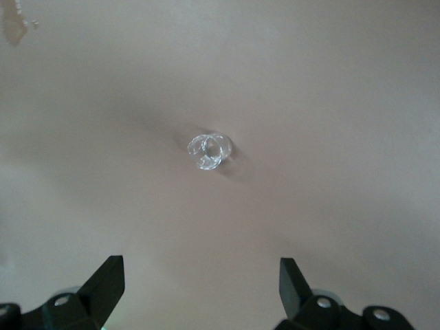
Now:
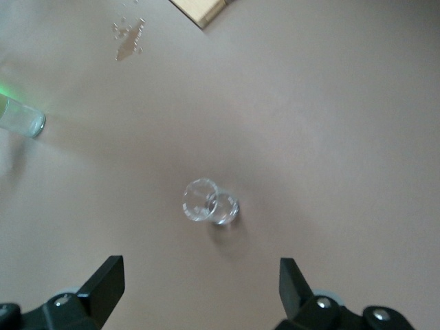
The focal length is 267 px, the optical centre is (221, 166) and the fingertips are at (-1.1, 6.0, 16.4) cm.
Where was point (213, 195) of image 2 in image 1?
[207, 142]
